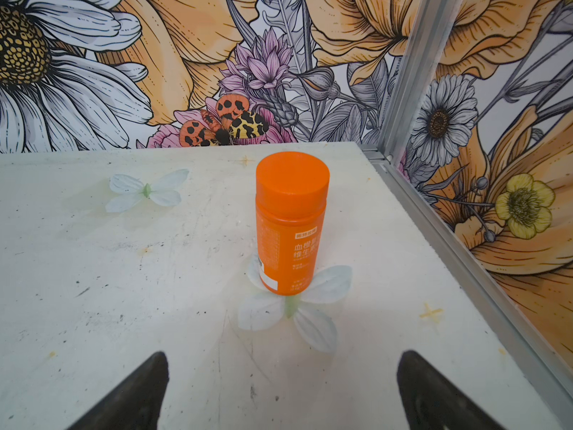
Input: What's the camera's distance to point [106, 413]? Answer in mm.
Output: ~61mm.
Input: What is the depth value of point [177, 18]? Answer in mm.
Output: ~323mm.
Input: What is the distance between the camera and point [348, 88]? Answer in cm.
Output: ~41.3cm.
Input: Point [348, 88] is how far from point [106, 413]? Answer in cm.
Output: ~45.4cm.
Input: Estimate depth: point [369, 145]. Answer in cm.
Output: ~47.4cm.
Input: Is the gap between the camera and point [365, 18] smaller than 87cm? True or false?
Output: True.
